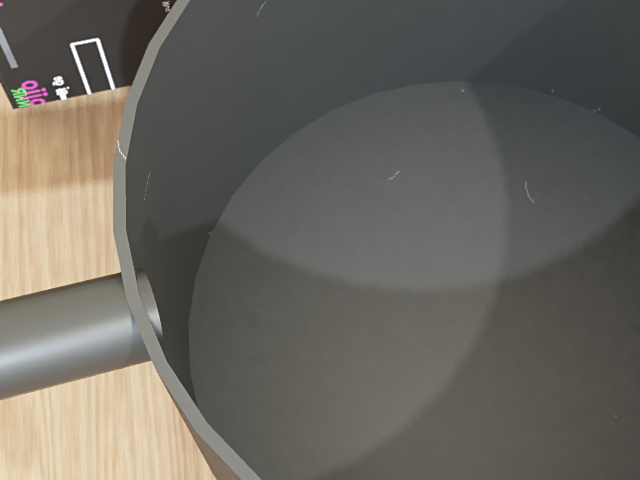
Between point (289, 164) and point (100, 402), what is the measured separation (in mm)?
104

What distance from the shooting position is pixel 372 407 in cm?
35.5

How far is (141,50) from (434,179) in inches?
4.39

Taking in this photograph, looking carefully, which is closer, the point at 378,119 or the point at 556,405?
the point at 556,405

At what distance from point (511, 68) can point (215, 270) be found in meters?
0.126

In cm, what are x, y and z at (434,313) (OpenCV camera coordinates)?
(3.8, 2.4, 36.8)

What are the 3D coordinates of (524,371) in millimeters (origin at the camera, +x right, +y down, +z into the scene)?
(66, 42, 360)

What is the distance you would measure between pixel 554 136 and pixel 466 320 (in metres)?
0.077

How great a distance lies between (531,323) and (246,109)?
11.6 centimetres

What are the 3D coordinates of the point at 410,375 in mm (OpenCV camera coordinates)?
(29, 44, 360)

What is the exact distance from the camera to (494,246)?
1.240 feet

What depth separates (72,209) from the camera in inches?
15.33

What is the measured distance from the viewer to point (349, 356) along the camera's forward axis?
362mm

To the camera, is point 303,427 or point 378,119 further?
point 378,119

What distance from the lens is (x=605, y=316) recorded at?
0.368m

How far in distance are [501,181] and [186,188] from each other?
116mm

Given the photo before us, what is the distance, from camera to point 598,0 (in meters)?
0.350

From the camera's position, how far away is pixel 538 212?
1.257ft

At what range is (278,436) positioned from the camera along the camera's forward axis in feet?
1.153

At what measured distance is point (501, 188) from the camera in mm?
387
